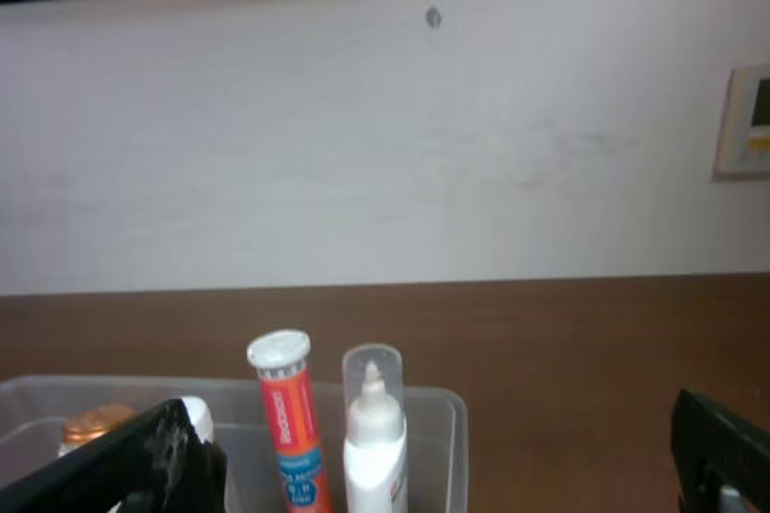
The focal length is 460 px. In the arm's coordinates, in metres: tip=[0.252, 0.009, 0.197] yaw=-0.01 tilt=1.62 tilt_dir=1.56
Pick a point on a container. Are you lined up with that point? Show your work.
Container: at (13, 418)
Going straight down, the gripper lands: below the picture
Gap right in the picture ≈ -0.284 m
Gap up in the picture ≈ 0.171 m
Picture right, in the arm's axes = (cos(yaw), sin(yaw)) = (cos(-0.01), sin(-0.01)) = (1.000, -0.010)
Picture up, in the arm's axes = (-sin(yaw), cos(yaw)) = (0.010, 1.000)
Move = gap right · picture right + gap up · picture up = -0.284 · (1.000, -0.010) + 0.171 · (0.010, 1.000) = (-0.282, 0.174) m
Goal = tip + move = (0.252, 0.009) + (-0.282, 0.174) = (-0.030, 0.183) m
Length of the move = √((-0.282)² + 0.174²) = 0.331 m
Lined up (within 0.02 m)? 0.331 ≥ 0.02, so no
